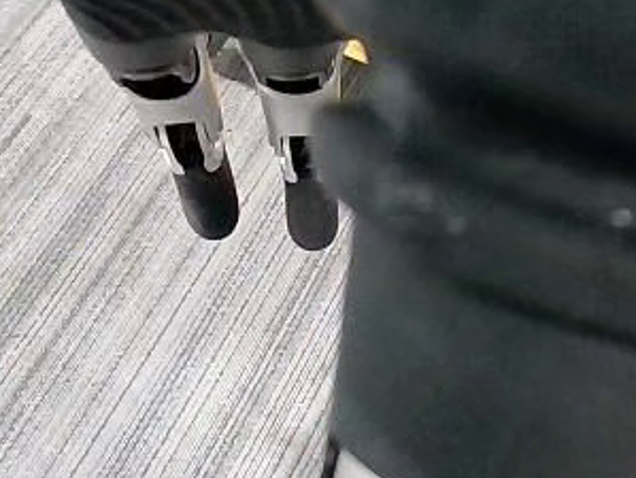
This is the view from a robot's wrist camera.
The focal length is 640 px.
Measured from the camera, the surface at (452, 289) is 5.5 cm away.
From the lens, the surface at (58, 71) is about 79.0 cm away.
The depth of the surface at (103, 196) is 70.5 cm.
